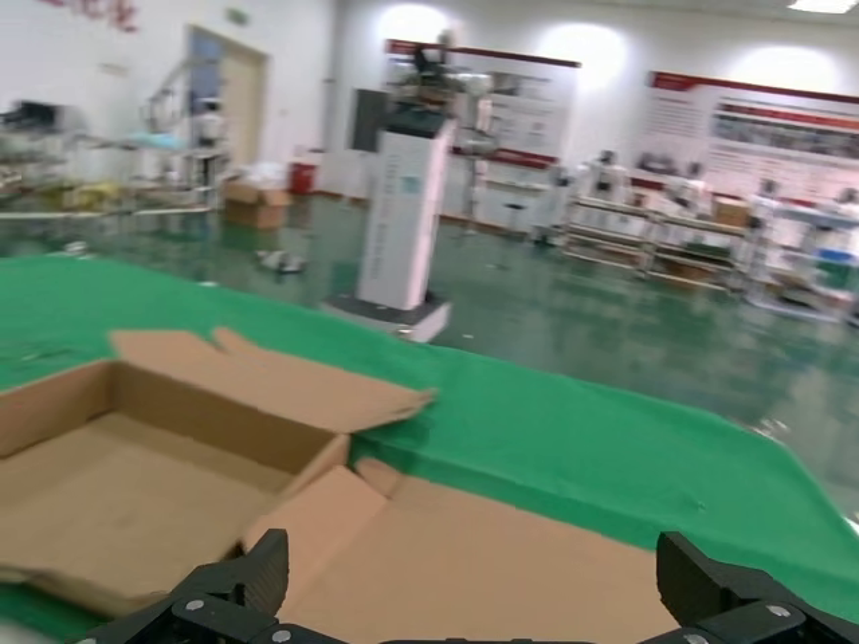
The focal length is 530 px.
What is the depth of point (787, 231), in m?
5.370
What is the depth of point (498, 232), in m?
6.436
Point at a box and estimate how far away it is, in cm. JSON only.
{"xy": [251, 207], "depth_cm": 534.2}
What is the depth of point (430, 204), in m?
2.606
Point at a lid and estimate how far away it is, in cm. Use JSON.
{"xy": [314, 395], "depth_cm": 57.1}
